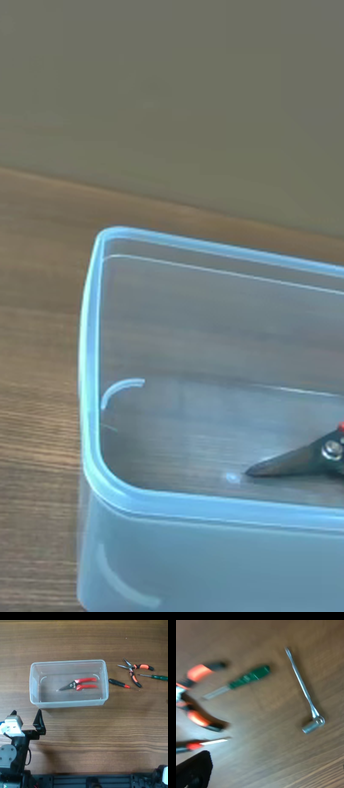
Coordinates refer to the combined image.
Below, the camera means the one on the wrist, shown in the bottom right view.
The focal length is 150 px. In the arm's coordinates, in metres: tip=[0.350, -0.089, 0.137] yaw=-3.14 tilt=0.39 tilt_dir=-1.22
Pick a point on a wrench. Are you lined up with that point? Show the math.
Wrench: pixel (303, 690)
Where the gripper would land: (291, 719)
Gap right in the picture ≈ 0.018 m
Gap up in the picture ≈ 0.047 m
Picture right, in the arm's axes = (cos(yaw), sin(yaw)) = (cos(-3.14), sin(-3.14)) = (-1.000, -0.002)
Picture up, in the arm's axes = (-sin(yaw), cos(yaw)) = (0.002, -1.000)
Move = gap right * picture right + gap up * picture up = 0.018 * (-1.000, -0.002) + 0.047 * (0.002, -1.000) = (-0.018, -0.047) m
Goal = tip + move = (0.350, -0.089) + (-0.018, -0.047) = (0.332, -0.136) m
Length of the move = sqrt((-0.018)^2 + (-0.047)^2) = 0.050 m
Lined up (within 0.02 m)? 0.050 >= 0.02, so no
